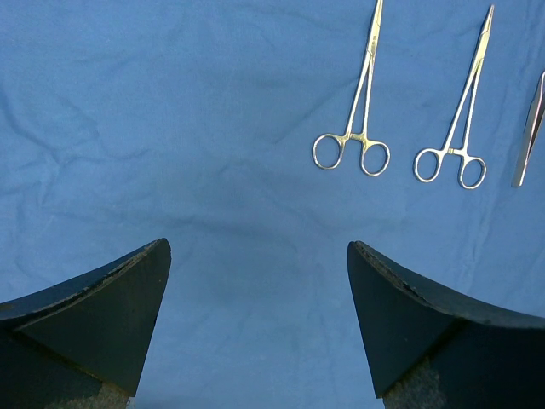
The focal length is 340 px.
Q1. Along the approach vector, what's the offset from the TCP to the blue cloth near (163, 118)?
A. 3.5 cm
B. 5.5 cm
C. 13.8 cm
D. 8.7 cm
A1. C

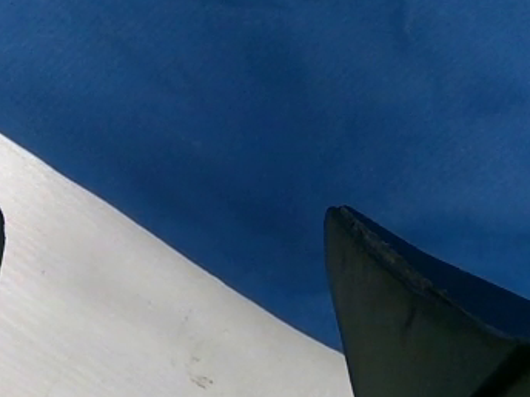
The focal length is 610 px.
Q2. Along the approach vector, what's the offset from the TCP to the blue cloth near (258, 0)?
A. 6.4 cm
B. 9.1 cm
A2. B

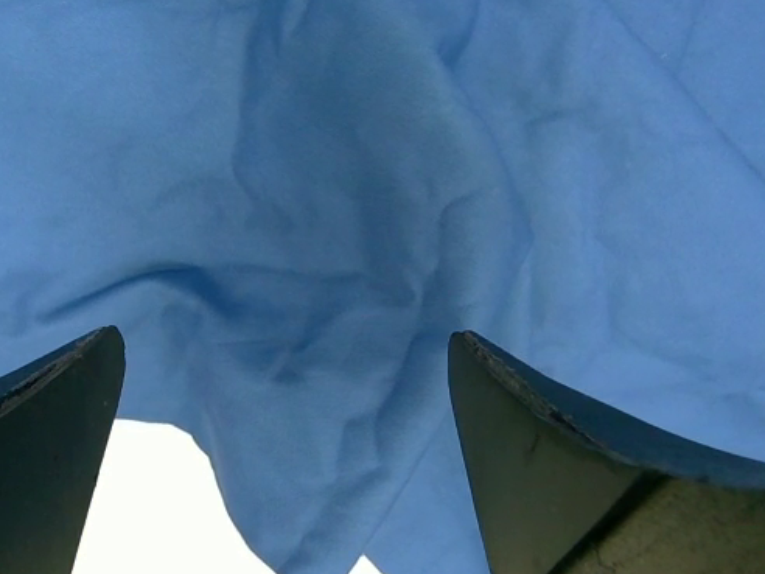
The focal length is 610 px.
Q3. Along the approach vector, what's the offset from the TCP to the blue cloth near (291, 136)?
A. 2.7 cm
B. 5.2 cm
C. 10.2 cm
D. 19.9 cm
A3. C

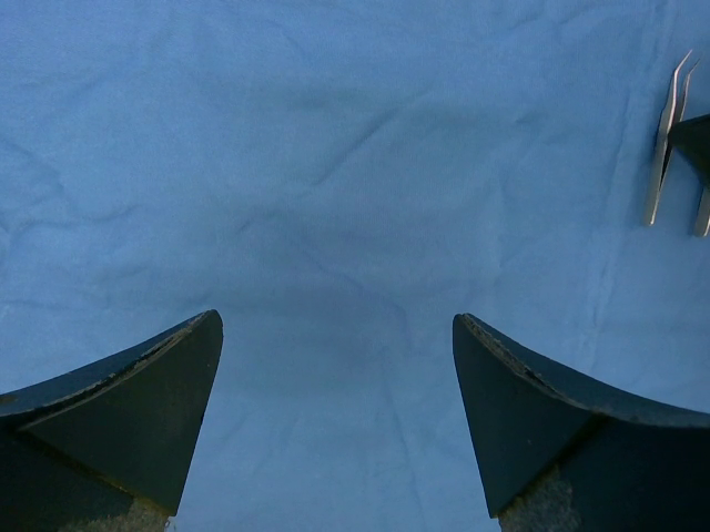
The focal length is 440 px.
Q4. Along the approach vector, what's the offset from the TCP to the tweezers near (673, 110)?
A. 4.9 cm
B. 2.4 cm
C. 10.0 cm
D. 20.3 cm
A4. D

